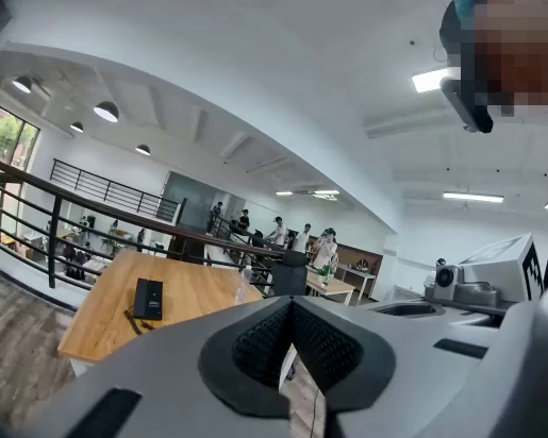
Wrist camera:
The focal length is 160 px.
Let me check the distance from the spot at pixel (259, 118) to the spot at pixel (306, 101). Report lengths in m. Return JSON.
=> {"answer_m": 0.83}
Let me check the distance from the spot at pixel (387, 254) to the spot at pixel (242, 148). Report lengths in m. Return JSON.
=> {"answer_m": 5.87}
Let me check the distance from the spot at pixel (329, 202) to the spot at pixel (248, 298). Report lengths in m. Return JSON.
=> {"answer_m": 5.69}
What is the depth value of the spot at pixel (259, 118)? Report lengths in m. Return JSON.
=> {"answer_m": 1.51}
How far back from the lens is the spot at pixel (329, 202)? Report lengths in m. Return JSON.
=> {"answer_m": 6.07}
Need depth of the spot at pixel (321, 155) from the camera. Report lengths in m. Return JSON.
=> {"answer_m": 2.00}
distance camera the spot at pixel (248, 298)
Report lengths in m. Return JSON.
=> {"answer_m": 1.04}
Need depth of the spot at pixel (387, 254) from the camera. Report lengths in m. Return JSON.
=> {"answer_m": 3.89}
